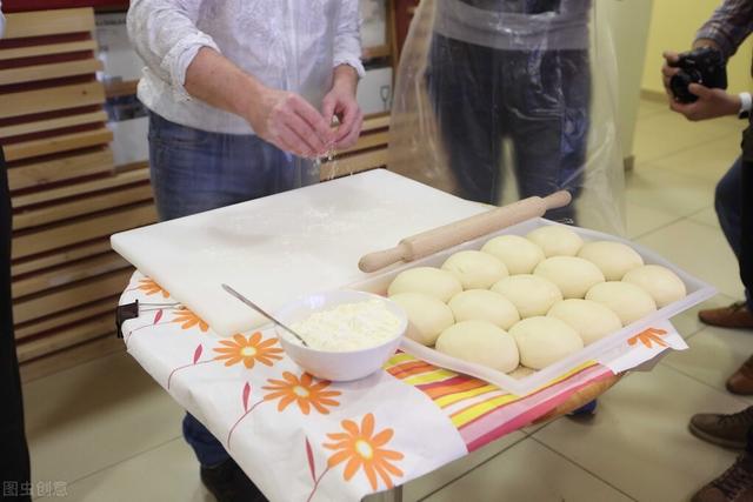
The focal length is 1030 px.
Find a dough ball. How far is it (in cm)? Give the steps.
Location: (480, 345)
Opposite edges: (439, 335), (518, 355)
Span in the image = sqrt((518 - 439)^2 + (355 - 335)^2) = 81 px
True span: about 11.7 cm
Depth = focal length * true span / span in the image = 1030 * 11.7 / 81 = 148.8 cm
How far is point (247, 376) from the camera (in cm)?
145.8
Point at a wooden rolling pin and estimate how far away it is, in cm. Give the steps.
Location: (464, 231)
Opposite edges: (358, 266), (570, 195)
Span in the image = sqrt((570 - 358)^2 + (266 - 195)^2) = 224 px
True span: about 38.4 cm
Depth = focal length * true span / span in the image = 1030 * 38.4 / 224 = 176.6 cm
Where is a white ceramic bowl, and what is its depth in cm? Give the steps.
Location: (337, 359)
Opposite edges: (277, 328), (397, 348)
Span in the image = sqrt((397 - 277)^2 + (348 - 328)^2) = 122 px
True span: about 16.6 cm
Depth = focal length * true span / span in the image = 1030 * 16.6 / 122 = 140.1 cm
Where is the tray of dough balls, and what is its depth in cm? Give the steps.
Location: (533, 300)
Opposite edges: (350, 286), (710, 286)
Span in the image = 710 - 350 = 360 px
True span: about 55.8 cm
Depth = focal length * true span / span in the image = 1030 * 55.8 / 360 = 159.7 cm
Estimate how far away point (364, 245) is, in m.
1.849
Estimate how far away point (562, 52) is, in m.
2.374
